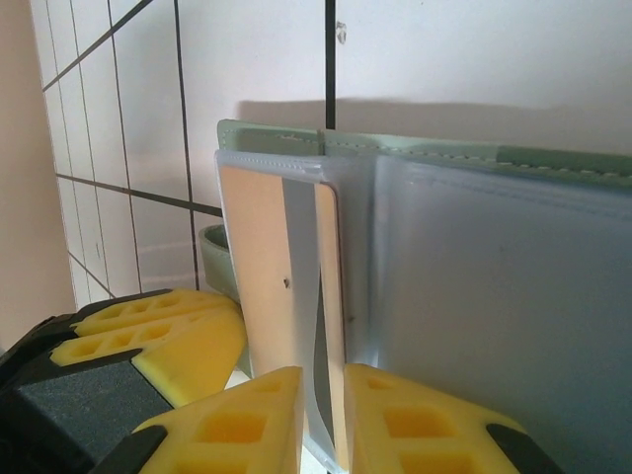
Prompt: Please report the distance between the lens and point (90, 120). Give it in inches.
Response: 12.4in

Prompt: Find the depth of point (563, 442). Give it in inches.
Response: 2.6in

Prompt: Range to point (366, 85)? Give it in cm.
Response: 9.7cm

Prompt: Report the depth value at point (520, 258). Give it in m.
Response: 0.062m

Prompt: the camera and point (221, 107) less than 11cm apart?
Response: No

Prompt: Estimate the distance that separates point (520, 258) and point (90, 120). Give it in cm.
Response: 34.8cm

